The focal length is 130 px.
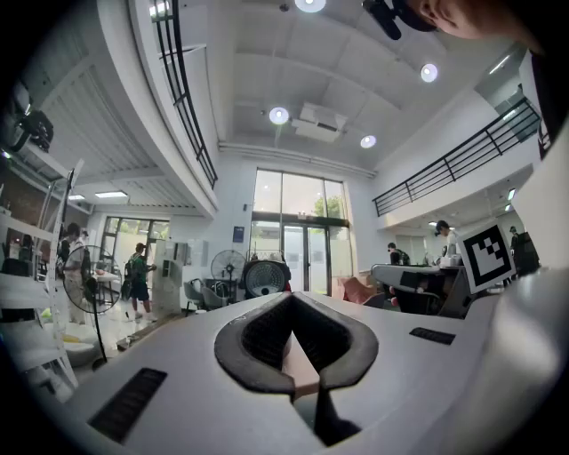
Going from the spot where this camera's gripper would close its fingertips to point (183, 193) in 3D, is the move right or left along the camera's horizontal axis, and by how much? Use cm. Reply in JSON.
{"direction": "left", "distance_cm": 198.4}

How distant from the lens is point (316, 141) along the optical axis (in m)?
4.763

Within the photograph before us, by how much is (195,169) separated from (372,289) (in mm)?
4338

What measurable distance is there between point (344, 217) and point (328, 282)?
2.472 m

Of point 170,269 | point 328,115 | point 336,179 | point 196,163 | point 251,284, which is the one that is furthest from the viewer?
point 336,179

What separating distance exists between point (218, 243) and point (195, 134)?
262.5cm

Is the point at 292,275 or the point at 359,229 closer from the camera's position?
the point at 292,275

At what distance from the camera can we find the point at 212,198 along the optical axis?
302.0 centimetres

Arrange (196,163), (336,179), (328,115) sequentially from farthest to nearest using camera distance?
(336,179) → (328,115) → (196,163)

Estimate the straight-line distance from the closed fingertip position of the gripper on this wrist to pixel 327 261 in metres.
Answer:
4.481

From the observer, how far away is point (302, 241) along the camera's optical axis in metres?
4.277

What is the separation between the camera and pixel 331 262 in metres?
4.289

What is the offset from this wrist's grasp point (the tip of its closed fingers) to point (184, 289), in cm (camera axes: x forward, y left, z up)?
(167.4, 173.7, -98.2)

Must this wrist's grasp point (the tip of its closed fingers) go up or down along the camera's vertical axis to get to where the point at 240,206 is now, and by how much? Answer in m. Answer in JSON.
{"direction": "up", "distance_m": 0.644}

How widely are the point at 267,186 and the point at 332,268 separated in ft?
11.630

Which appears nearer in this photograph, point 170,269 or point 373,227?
point 170,269

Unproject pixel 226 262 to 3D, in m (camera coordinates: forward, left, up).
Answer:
(3.268, 1.638, -0.937)

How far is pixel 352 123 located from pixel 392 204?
3.255 meters

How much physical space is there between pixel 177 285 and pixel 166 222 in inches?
81.06

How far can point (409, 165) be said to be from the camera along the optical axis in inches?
138.15

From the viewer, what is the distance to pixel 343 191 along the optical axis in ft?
17.061

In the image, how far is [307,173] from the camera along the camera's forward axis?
4.929 metres

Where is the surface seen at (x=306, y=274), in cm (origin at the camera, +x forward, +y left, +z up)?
(401.3, -52.4, -146.5)

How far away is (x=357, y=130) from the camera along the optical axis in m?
4.067

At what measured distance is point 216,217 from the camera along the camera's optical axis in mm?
3529

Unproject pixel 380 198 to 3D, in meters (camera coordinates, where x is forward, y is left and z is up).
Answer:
(4.807, -3.709, 1.141)

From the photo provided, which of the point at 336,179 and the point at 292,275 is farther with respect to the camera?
the point at 336,179
